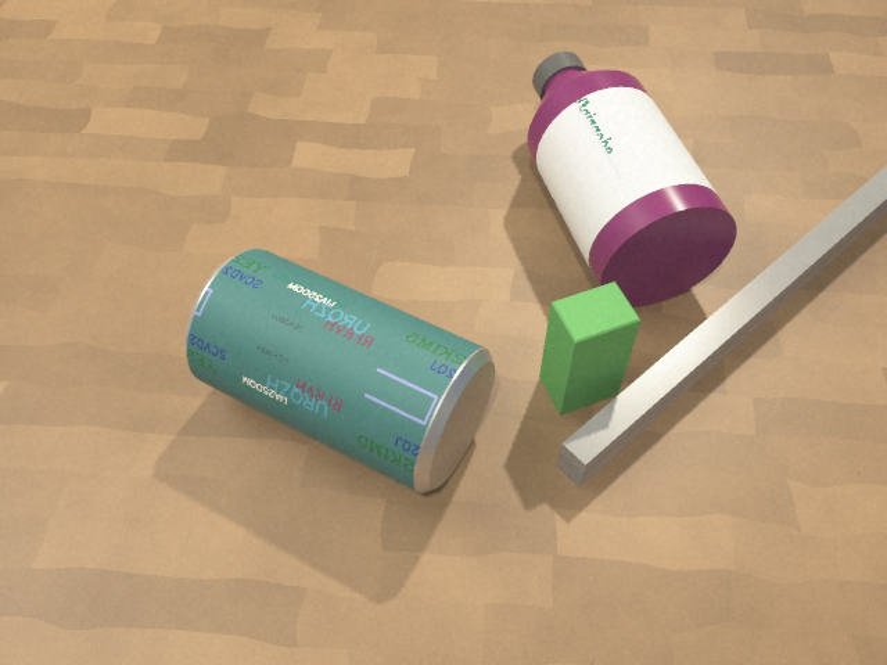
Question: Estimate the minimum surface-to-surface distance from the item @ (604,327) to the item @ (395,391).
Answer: Roughly 1.1 inches

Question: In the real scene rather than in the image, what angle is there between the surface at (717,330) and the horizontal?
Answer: Roughly 0 degrees

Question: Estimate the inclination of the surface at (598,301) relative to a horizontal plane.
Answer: Roughly 0 degrees

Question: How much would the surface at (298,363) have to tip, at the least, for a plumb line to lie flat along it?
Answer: Roughly 53 degrees

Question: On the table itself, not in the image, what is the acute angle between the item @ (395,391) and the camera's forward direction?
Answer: Roughly 60 degrees

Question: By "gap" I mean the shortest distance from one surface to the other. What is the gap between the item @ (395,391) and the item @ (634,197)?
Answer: Roughly 2.8 inches

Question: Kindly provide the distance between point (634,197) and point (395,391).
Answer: Roughly 5.7 inches

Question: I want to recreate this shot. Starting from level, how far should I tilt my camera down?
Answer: Roughly 55 degrees

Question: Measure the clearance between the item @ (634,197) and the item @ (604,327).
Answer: Roughly 0.9 inches

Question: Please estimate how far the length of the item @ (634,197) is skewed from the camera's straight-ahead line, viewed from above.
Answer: Roughly 16 degrees

